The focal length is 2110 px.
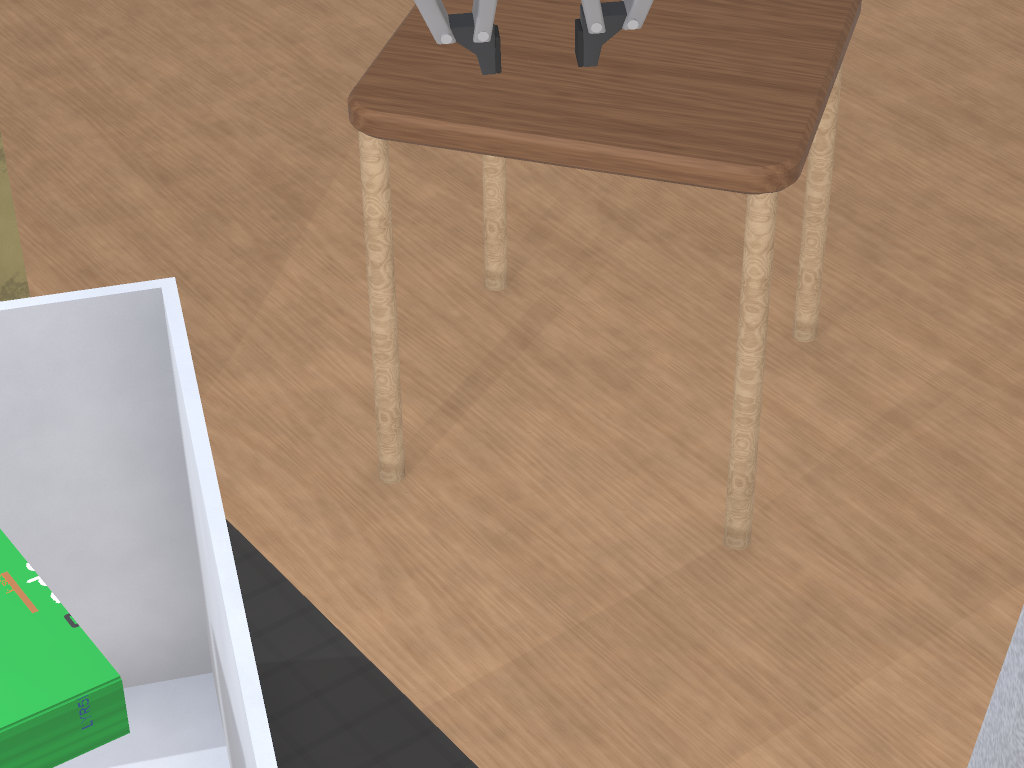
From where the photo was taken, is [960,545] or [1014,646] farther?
[960,545]

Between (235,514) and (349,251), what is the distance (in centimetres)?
50.9

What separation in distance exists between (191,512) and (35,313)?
0.124 meters

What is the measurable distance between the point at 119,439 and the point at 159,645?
0.121 m

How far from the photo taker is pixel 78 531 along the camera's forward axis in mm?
912

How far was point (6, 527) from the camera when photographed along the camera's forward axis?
0.901m

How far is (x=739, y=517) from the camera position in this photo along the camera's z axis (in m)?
2.155

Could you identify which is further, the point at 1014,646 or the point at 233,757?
the point at 233,757

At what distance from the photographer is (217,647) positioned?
0.847 m

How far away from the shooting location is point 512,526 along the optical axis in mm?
2214

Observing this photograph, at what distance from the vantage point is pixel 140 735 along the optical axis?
37.33 inches

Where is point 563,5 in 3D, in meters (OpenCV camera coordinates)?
(0.053, -0.388, 2.160)

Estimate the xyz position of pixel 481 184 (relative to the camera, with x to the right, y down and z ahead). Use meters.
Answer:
(-0.040, -0.261, 2.755)

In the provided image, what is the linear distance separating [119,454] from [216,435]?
1.458m

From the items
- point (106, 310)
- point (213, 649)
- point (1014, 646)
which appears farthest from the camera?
point (213, 649)

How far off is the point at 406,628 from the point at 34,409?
1.250 meters

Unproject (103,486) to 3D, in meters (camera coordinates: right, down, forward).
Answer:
(-0.174, 0.044, 0.900)

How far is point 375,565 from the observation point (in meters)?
2.168

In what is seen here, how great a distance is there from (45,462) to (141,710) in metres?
0.140

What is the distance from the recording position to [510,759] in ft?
6.408

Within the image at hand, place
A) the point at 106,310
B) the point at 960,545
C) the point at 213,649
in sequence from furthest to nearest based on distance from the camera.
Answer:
the point at 960,545 > the point at 213,649 > the point at 106,310

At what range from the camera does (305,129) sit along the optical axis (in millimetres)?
2872

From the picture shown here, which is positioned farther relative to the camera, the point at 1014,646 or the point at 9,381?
the point at 9,381
